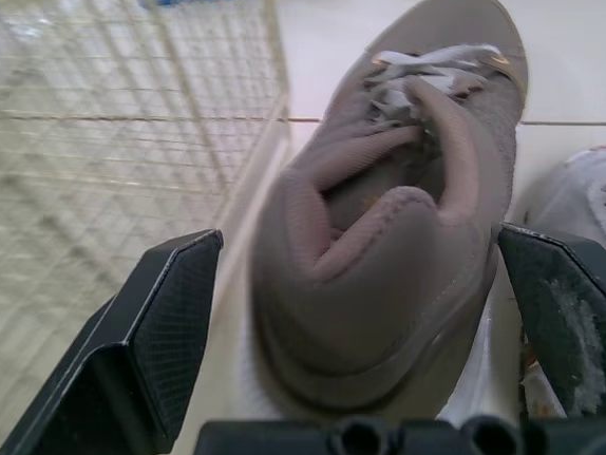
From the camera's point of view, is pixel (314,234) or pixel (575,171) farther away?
Pixel (575,171).
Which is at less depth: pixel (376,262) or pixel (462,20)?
Pixel (376,262).
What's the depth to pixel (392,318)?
7.9 centimetres.
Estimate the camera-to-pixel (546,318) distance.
7.8 centimetres.
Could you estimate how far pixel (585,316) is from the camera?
6.8 centimetres.
